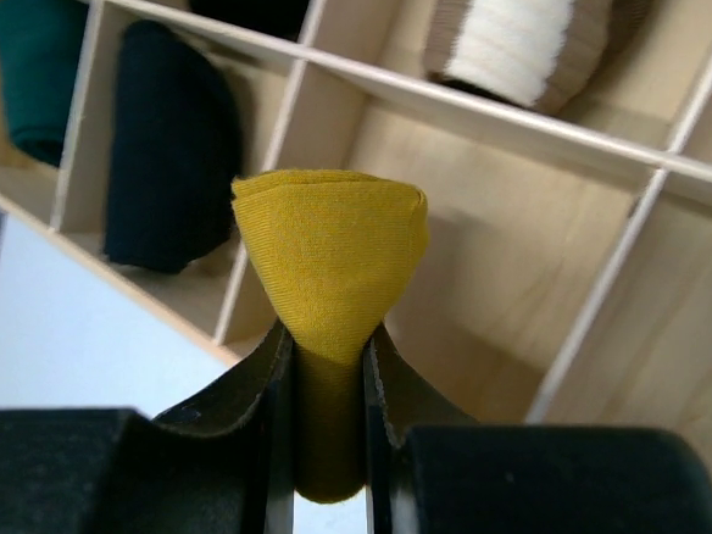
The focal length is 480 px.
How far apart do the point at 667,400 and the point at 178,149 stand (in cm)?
19.9

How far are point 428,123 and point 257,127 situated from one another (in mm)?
83

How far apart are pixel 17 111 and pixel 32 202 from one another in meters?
0.049

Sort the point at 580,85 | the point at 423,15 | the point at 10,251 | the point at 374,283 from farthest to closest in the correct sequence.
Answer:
the point at 10,251, the point at 423,15, the point at 580,85, the point at 374,283

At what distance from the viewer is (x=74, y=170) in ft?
0.713

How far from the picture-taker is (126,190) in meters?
0.192

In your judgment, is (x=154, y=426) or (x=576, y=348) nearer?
(x=154, y=426)

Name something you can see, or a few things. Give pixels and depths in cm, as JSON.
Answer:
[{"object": "black sock", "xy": [167, 145], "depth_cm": 19.2}, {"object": "wooden tray", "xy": [479, 104], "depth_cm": 12.7}, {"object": "rolled mustard yellow sock", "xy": [329, 262], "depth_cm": 10.8}, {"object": "teal sock", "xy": [34, 71], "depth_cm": 21.9}]

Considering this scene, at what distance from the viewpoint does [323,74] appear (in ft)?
0.532

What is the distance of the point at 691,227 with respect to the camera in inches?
5.67

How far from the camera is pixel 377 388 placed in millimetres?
90

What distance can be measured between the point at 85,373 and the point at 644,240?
12.36 inches

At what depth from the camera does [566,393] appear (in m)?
0.163

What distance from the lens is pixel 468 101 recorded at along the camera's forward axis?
0.129 m

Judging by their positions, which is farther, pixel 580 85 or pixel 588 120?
pixel 588 120

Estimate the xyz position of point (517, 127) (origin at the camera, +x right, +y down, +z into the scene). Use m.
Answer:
(0.044, -0.038, 0.130)

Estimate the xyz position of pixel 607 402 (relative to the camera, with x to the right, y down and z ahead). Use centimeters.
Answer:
(8.4, 4.5, 15.8)

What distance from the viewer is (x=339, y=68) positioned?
148 millimetres
